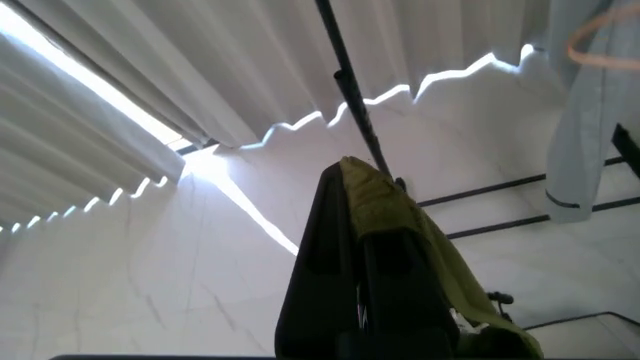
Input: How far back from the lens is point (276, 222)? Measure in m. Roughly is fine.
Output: Looks like 1.4 meters.
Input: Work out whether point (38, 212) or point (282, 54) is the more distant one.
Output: point (38, 212)
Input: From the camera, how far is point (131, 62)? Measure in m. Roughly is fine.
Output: I'd estimate 1.3 meters.
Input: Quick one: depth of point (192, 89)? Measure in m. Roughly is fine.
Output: 1.4 meters from the camera.
